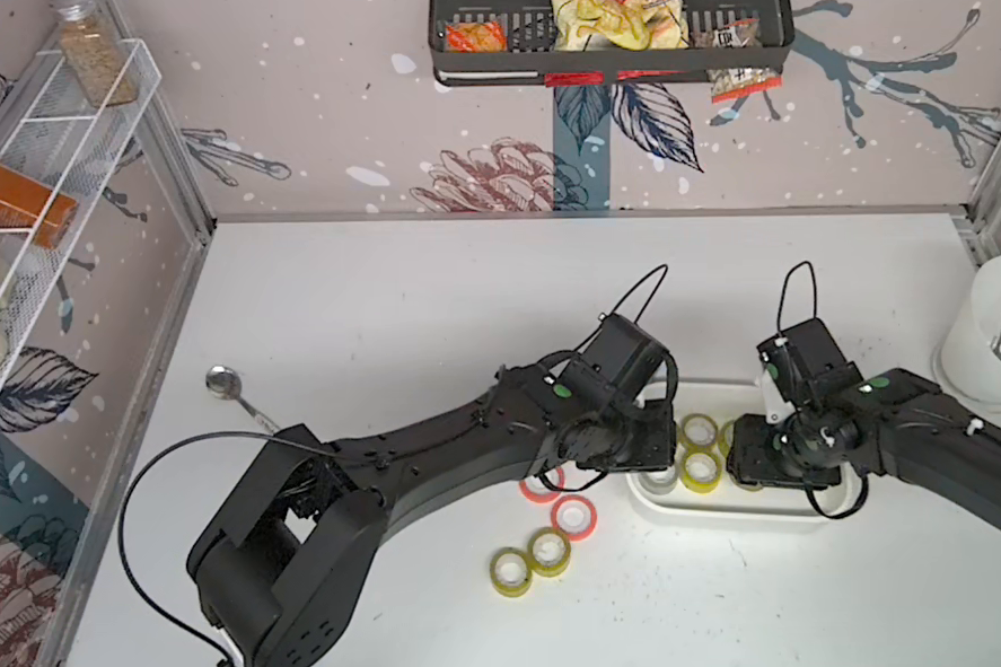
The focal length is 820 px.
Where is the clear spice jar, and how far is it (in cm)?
(98, 46), 85.8 cm
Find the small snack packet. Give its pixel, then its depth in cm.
(722, 85), 91.2 cm
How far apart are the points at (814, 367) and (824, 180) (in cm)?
59.3
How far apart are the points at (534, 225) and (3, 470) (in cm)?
74.1
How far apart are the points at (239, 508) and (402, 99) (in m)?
0.729
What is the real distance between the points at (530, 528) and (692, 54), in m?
0.560
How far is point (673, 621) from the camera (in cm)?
85.5
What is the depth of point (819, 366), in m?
0.717
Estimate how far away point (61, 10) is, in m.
0.841
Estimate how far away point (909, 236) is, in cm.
121.0
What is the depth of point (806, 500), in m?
0.765
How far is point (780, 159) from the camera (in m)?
1.216
